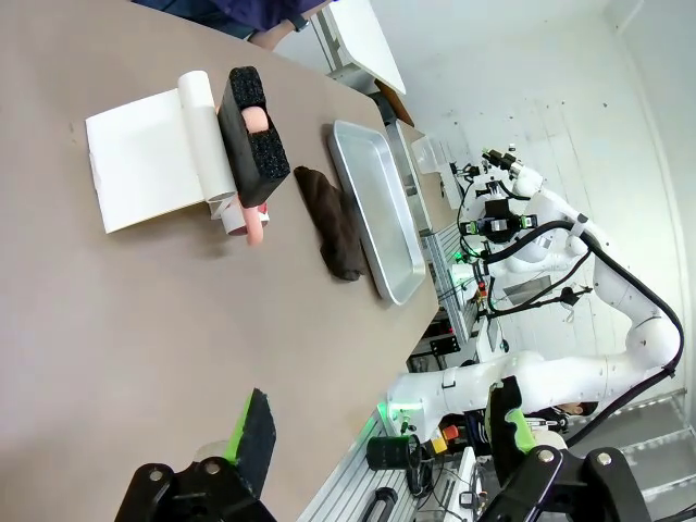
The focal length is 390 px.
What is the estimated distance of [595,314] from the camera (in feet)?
7.24

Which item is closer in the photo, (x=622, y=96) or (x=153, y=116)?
(x=153, y=116)

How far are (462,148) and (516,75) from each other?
62.1cm

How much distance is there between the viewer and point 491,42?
6.996 feet

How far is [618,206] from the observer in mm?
2082

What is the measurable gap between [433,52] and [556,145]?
0.99 metres

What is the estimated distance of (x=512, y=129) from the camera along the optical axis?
2.23 meters

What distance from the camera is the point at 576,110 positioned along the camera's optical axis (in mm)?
2079

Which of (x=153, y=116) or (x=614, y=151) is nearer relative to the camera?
(x=153, y=116)

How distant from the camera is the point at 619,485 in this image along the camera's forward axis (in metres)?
0.06

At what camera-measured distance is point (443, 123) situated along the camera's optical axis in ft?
7.78

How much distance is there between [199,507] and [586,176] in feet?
8.81

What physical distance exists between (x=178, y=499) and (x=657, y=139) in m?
2.99

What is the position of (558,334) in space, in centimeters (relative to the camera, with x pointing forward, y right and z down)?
(229.9, 143.5, 42.6)

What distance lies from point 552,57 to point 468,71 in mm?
599

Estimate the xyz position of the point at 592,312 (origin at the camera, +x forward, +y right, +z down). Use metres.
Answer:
(2.211, 1.650, 0.282)

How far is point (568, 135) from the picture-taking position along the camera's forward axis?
6.980 ft

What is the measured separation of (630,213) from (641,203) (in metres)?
0.11

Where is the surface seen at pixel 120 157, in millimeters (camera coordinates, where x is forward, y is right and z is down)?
(244, -157, -80)

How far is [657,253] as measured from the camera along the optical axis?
2004 mm
